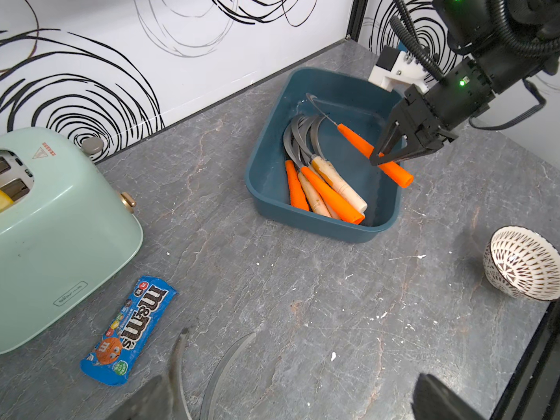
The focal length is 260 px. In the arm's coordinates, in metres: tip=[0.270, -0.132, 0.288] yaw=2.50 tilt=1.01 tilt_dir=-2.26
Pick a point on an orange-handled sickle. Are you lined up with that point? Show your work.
Orange-handled sickle: at (297, 196)
Going straight down, the gripper lands at: (275, 397)
Offset right in the image ≈ 0.031 m
Offset up in the image ≈ 0.284 m
Image right, in the arm's axes = (cos(yaw), sin(yaw)) = (cos(2.50), sin(2.50)) = (-0.801, 0.598)
Image up, in the arm's axes = (-sin(yaw), cos(yaw)) = (-0.598, -0.801)
Move = offset right × image right + offset up × image up = 0.031 × (-0.801, 0.598) + 0.284 × (-0.598, -0.801) = (-0.195, -0.209) m
New position = tip + move = (0.270, -0.132) + (-0.195, -0.209) = (0.075, -0.341) m
Distance to move = √((-0.195)² + (-0.209)²) = 0.286 m
Lined up (within 0.02 m)? 0.286 ≥ 0.02, so no
